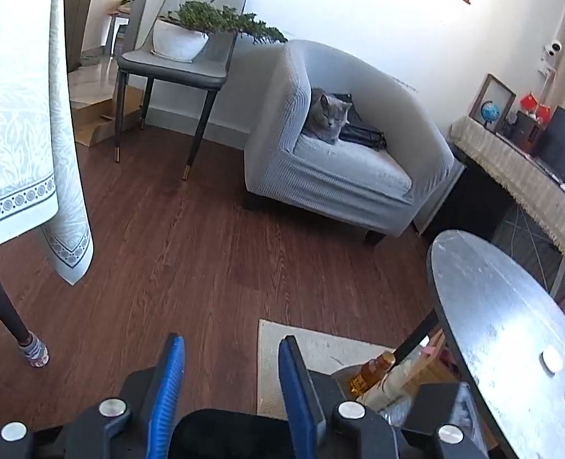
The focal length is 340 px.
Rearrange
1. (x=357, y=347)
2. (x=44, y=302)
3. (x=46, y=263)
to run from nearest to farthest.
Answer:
(x=44, y=302) → (x=46, y=263) → (x=357, y=347)

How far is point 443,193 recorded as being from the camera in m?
1.674

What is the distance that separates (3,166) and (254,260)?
2.930 ft

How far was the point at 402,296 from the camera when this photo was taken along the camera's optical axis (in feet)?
4.148

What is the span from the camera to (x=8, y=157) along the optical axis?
0.229 meters

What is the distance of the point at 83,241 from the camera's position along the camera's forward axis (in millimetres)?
405

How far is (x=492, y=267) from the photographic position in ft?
1.564

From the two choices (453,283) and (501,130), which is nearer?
(453,283)

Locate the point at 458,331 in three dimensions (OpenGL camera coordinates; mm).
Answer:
(178, -95, -296)

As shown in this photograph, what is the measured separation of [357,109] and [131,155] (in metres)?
1.023

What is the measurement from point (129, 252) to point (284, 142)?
1.949 ft

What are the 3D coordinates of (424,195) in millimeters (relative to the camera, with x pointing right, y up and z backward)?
(553, 139, -1244)

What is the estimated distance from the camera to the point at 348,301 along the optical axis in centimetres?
111.0

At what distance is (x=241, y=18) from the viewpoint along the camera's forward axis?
1.221 metres

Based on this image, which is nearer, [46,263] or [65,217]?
[65,217]

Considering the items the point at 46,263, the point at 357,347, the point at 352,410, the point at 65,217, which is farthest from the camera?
the point at 357,347

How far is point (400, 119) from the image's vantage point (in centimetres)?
135.3

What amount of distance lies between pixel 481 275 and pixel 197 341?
0.632 meters

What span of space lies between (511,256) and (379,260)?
924 mm

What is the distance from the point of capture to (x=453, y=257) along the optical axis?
42.8 centimetres

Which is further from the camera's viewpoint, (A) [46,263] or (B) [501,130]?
(B) [501,130]

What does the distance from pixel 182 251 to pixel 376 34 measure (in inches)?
53.64

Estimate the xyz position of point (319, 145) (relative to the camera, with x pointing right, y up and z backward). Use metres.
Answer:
(0.129, 0.281, -1.114)
